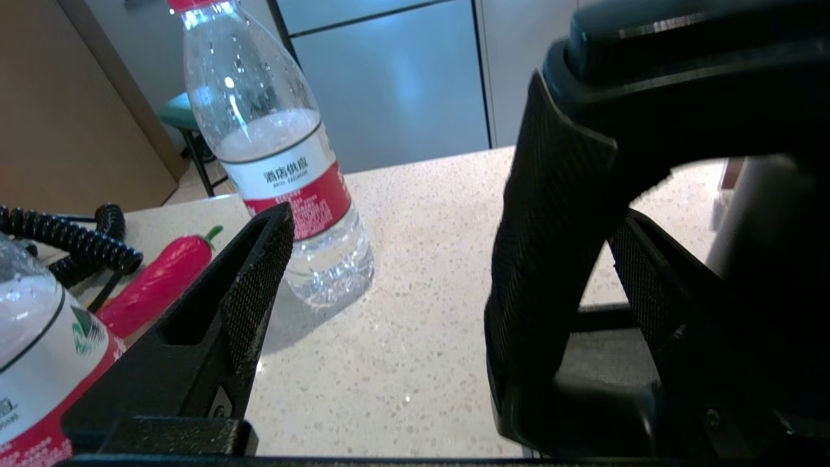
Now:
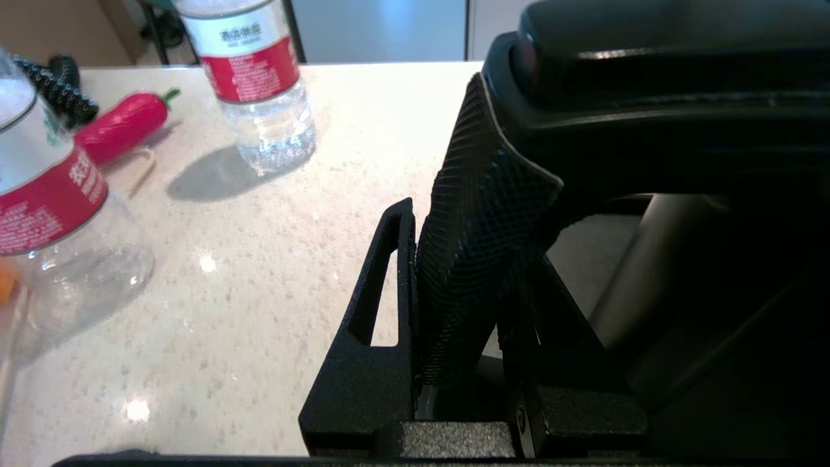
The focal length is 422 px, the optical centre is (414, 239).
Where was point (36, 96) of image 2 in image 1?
[65, 293]
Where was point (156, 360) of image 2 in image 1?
out of view
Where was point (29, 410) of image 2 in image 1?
out of view
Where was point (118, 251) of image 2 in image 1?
hidden
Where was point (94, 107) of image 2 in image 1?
[139, 255]
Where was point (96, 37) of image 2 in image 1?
[143, 166]
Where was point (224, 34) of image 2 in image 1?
[269, 174]
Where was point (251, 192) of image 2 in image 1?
[310, 336]
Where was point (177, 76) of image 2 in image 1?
[219, 207]
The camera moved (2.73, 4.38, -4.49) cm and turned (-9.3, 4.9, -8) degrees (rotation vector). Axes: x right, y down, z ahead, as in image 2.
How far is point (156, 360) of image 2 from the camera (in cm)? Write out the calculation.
In image 1: out of view, so can't triangulate
Depth: about 23.0 cm
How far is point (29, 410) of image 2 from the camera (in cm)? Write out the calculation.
In image 1: out of view, so can't triangulate
Depth: about 21.1 cm
